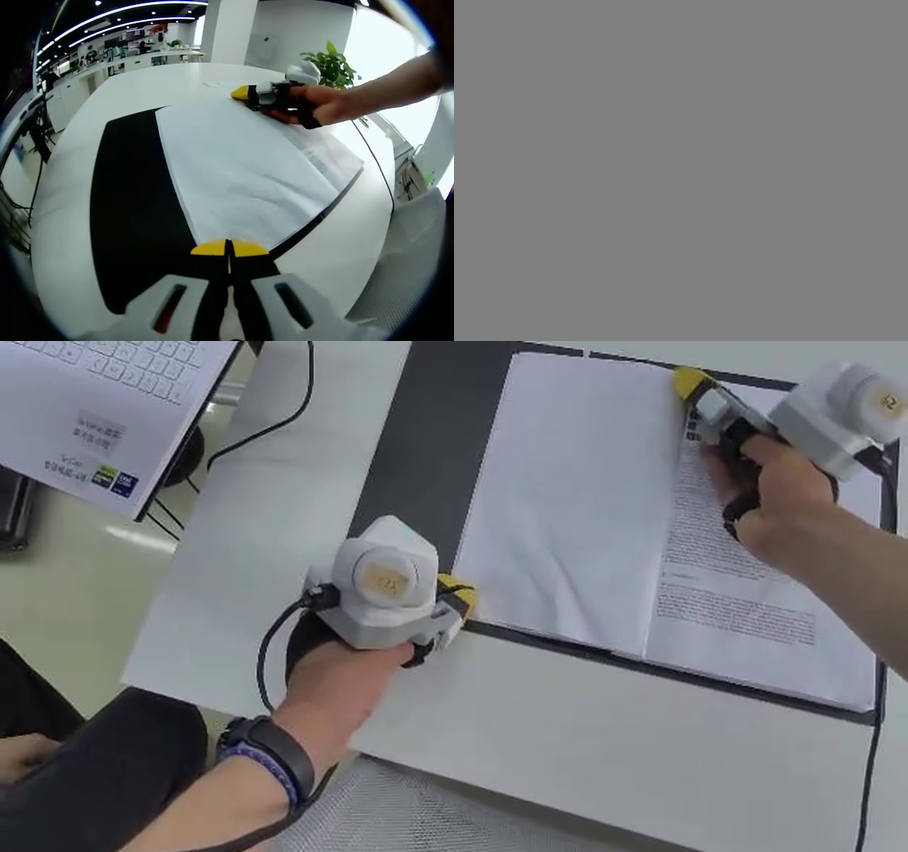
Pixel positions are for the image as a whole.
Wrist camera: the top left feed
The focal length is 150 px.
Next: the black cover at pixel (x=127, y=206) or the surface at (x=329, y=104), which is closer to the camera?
The closer one is the black cover at pixel (x=127, y=206).

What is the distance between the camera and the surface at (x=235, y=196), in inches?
About 6.0 inches from the camera.

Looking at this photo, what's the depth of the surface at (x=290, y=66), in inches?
Looks like 9.4 inches.

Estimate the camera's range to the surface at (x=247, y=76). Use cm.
Somewhere near 58.6 centimeters.

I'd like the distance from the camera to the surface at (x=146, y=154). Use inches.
The camera is 7.0 inches from the surface at (x=146, y=154).

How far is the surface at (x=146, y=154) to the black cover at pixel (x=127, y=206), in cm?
~7.8 centimeters

